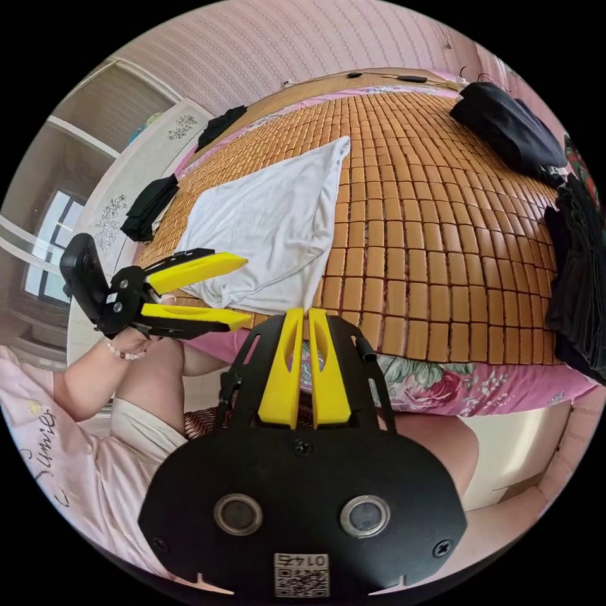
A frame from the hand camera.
Q1. Which one is farther, camera-wise: the spot at (191, 354) or the spot at (346, 450)? Tell me briefly.
A1. That would be the spot at (191, 354).

Q2. The spot at (377, 249) — depth in centimetres? Tell me briefly.
A2. Depth: 18.7 centimetres.

Q3. Give me the depth of the spot at (180, 219). Report lengths in centimetres. Tell me briefly.
A3. Roughly 49.5 centimetres from the viewpoint.

Q4. Which object has the greater depth, the spot at (233, 158) or the spot at (289, 176)? Tell me briefly.
A4. The spot at (233, 158), it's more distant.

Q5. distance from the spot at (233, 158) to the spot at (180, 219) in centimetres? Tell me briefly.
A5. Roughly 29.2 centimetres.

